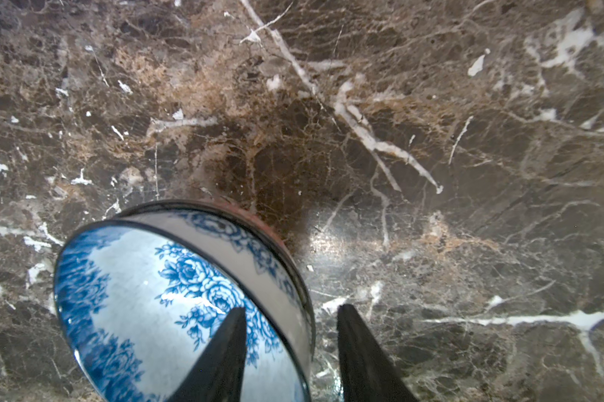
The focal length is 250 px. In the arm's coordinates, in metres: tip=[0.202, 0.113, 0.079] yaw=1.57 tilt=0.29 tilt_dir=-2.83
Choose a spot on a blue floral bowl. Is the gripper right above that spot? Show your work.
Blue floral bowl: at (157, 269)
Spot straight below the gripper: (289, 319)
Gap right in the picture ~ -0.080 m
Gap up in the picture ~ -0.009 m, ignoring height (the point only appears above the landing spot because of the viewpoint)
Picture right, in the arm's axes = (cos(yaw), sin(yaw)) = (cos(1.57), sin(1.57)) = (0.001, 1.000)
Picture up, in the arm's axes = (-sin(yaw), cos(yaw)) = (-1.000, 0.001)
Move = gap right * picture right + gap up * picture up = -0.080 * (0.001, 1.000) + (-0.009) * (-1.000, 0.001) = (0.009, -0.080) m
Target = tip + move = (0.202, 0.113) + (0.009, -0.080) = (0.211, 0.033) m
Distance to move = sqrt(0.009**2 + (-0.080)**2) = 0.081 m
Lined up (within 0.02 m)? 0.081 >= 0.02, so no
